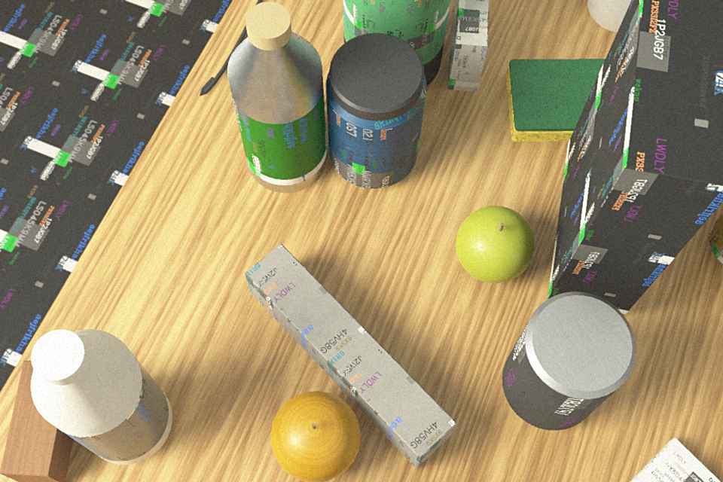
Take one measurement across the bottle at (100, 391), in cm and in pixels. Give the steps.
Actual size ≈ 6.5 cm
Endpoints: (70, 436), (129, 350)
Size in pixels = √((129 - 70)² + (436 - 350)²) = 104 px
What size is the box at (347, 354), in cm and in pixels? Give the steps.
Actual size ≈ 19.2 cm
Endpoints: (258, 263), (438, 447)
Size in pixels = √((438 - 258)² + (447 - 263)²) = 257 px
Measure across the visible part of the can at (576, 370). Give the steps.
Actual size ≈ 6.9 cm
Endpoints: (528, 322), (605, 399)
Size in pixels = √((605 - 528)² + (399 - 322)²) = 109 px
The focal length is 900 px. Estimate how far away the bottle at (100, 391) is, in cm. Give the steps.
Distance from the camera = focal length × actual size / size in pixels = 900 × 6.5 / 104 = 56.2 cm
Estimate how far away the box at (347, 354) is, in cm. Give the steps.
Distance from the camera = focal length × actual size / size in pixels = 900 × 19.2 / 257 = 67.2 cm
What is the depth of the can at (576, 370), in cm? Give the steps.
Distance from the camera = focal length × actual size / size in pixels = 900 × 6.9 / 109 = 57.0 cm
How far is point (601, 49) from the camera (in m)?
0.82
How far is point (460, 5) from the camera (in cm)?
75.1
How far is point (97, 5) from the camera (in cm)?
183.5
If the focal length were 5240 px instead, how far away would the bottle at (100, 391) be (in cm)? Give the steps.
Distance from the camera = focal length × actual size / size in pixels = 5240 × 6.5 / 104 = 327.5 cm
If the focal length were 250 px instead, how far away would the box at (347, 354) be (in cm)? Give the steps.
Distance from the camera = focal length × actual size / size in pixels = 250 × 19.2 / 257 = 18.7 cm
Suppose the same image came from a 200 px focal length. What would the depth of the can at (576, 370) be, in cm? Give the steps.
Distance from the camera = focal length × actual size / size in pixels = 200 × 6.9 / 109 = 12.7 cm
